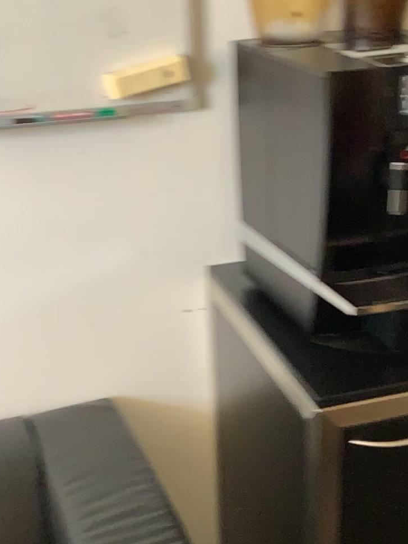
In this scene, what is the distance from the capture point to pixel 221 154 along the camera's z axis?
1.75 meters

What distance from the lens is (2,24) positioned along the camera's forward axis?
1.53 meters

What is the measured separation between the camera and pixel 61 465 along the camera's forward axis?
5.24 ft

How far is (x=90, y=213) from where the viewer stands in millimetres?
1718

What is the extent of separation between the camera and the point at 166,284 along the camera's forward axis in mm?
1820

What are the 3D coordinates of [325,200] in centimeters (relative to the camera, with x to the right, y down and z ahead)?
(18, -11, 134)

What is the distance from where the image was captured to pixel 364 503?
4.65 ft

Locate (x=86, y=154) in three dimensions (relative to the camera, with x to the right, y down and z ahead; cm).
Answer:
(-22, -22, 168)

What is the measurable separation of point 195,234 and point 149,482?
1.63 ft

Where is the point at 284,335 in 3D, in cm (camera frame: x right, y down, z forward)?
(14, 11, 155)

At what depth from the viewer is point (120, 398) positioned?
189 cm

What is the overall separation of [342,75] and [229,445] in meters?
0.98

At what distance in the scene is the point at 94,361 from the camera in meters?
1.84

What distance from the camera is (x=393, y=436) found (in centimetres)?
139
